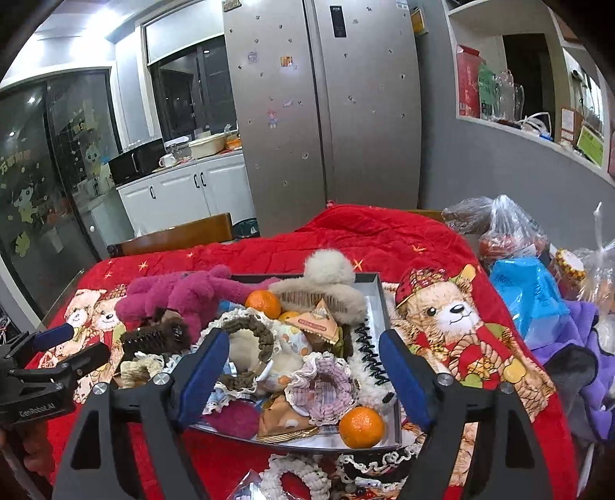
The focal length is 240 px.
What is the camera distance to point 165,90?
1.439m

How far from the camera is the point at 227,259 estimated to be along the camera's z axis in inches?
16.34

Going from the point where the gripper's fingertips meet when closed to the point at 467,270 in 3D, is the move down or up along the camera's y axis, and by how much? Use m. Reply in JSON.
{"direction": "up", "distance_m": 0.029}

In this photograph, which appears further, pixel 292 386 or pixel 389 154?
pixel 389 154

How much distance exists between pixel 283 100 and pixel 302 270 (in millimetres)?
915

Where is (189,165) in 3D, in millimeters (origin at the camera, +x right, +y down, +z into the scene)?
(-817, -725, 1458)

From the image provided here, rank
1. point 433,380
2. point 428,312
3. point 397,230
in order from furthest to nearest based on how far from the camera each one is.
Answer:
point 397,230, point 428,312, point 433,380

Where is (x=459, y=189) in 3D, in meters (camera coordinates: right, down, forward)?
(0.664, -0.320, 0.800)

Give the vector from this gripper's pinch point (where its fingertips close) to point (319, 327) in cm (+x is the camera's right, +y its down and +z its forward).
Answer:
(1.5, 2.1, 8.7)

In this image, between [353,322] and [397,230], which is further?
[397,230]

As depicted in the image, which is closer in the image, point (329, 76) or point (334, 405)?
point (334, 405)

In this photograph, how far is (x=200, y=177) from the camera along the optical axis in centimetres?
150.4

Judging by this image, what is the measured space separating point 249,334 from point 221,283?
0.081 metres

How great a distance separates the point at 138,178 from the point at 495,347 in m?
2.164

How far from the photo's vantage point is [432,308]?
0.258 m

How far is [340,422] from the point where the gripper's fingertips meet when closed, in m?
0.103

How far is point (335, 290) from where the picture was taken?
0.787 feet

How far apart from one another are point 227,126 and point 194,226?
1.425 m

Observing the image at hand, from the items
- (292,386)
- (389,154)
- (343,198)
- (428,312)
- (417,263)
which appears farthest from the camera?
(343,198)

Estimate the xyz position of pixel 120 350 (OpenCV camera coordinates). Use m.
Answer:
(-0.281, 0.130, 0.266)

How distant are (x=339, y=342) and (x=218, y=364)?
15.2cm

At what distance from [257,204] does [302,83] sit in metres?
0.670

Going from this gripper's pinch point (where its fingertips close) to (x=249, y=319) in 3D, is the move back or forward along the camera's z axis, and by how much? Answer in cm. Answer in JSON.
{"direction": "forward", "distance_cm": 6.7}

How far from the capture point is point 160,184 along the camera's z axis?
1.517 metres

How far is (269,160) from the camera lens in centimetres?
107.0

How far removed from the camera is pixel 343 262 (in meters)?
0.253

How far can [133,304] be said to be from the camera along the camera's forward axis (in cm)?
23.7
